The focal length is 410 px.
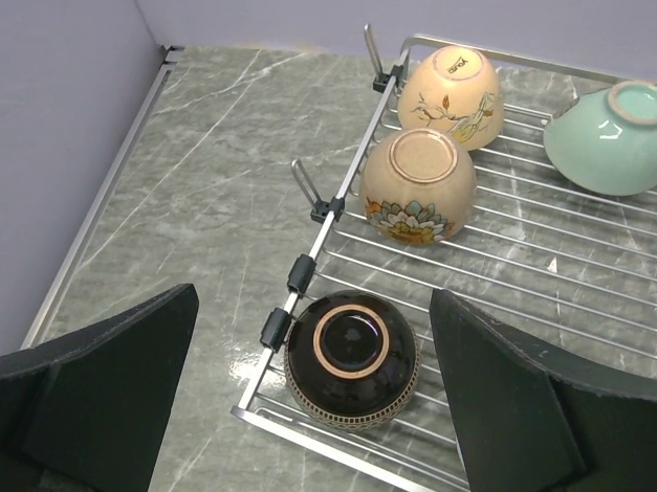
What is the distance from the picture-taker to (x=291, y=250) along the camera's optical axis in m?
0.441

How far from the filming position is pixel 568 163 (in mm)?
396

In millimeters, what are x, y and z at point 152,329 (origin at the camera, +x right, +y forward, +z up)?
(-50, 115, -23)

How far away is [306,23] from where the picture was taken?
0.554 meters

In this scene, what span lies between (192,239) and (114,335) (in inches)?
14.72

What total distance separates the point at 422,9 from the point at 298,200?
28.8 centimetres

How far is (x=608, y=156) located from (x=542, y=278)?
0.128 metres

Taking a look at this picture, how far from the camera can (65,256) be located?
49.7 cm

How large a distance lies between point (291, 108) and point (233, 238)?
0.645 feet

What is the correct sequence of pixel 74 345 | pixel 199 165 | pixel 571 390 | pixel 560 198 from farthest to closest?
pixel 199 165, pixel 560 198, pixel 74 345, pixel 571 390

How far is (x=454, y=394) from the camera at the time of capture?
0.120 metres

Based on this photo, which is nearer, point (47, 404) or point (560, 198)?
point (47, 404)

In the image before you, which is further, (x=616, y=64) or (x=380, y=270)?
(x=616, y=64)

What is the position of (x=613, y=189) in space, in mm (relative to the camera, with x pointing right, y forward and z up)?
(271, 387, 53)

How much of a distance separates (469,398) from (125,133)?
610mm

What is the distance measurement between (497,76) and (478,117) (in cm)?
4.7

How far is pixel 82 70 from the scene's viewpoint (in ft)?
1.621

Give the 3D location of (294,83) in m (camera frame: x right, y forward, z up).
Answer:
(-0.045, 0.553, 0.220)

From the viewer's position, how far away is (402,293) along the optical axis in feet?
1.350

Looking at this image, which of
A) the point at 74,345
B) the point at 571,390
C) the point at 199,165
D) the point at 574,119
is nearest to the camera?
the point at 571,390

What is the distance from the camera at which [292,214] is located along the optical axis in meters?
0.461

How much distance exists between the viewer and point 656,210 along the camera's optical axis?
43.3cm

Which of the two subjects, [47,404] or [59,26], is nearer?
[47,404]
